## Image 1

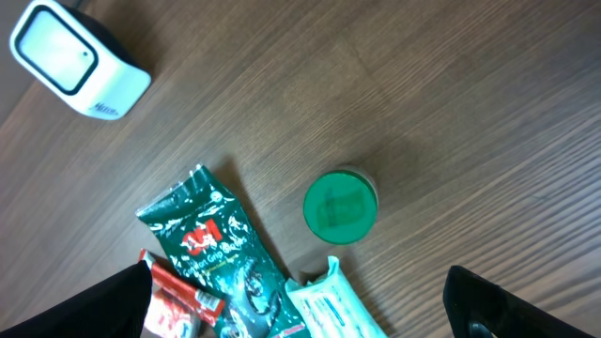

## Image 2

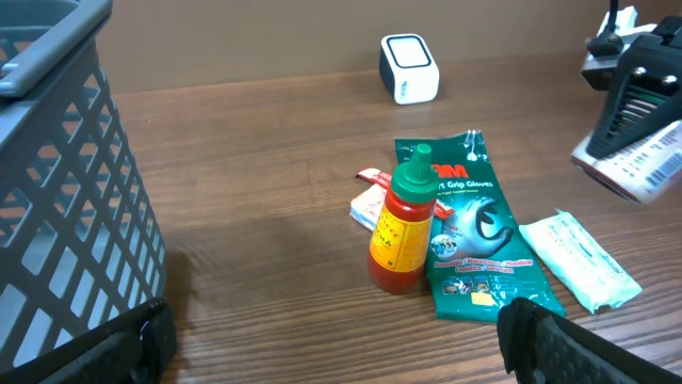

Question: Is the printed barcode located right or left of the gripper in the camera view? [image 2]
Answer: Right

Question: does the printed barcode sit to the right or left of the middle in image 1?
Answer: Left

